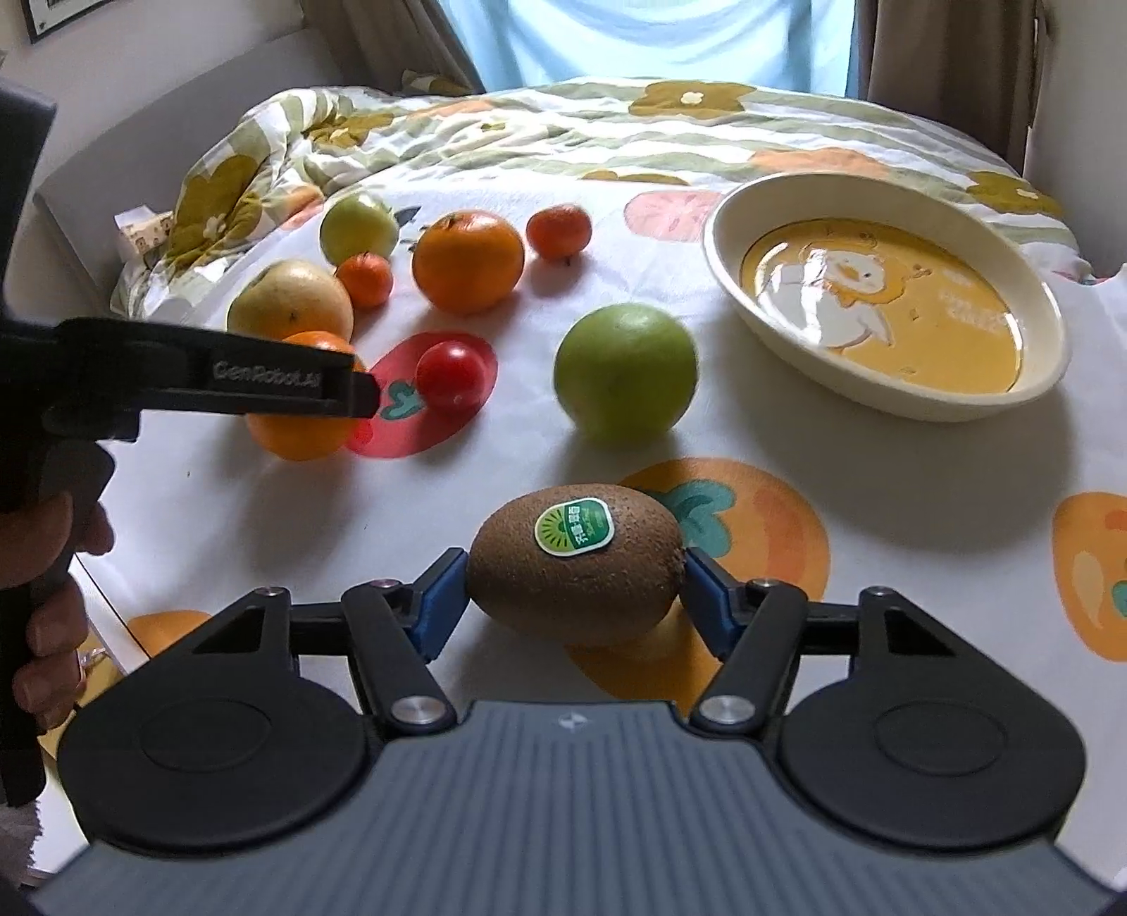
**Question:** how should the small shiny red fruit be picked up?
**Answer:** gently, with a light squeeze

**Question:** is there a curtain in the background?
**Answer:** yes, there are curtains at the back of the room.

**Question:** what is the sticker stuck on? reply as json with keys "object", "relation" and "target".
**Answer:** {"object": "sticker", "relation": "on", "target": "kiwi"}

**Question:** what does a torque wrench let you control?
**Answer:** how tightly a bolt is turned

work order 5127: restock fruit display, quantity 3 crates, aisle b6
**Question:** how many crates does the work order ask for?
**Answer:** the work order asks for 3 crates.

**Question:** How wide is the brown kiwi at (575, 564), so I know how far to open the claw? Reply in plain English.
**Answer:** I'd put it at 5.4cm.

